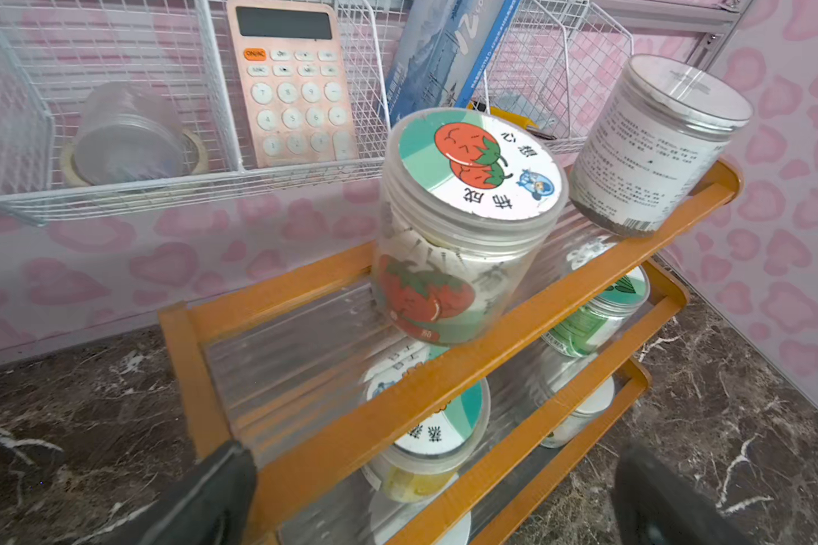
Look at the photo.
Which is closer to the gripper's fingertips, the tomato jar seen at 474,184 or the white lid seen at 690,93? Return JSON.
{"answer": "tomato jar"}
